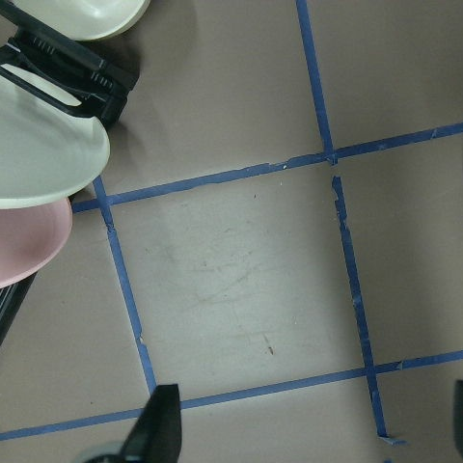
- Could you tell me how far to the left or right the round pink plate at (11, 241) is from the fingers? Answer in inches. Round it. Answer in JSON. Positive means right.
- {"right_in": -10}
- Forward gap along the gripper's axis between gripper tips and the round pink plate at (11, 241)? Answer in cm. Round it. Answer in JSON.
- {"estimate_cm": 23}
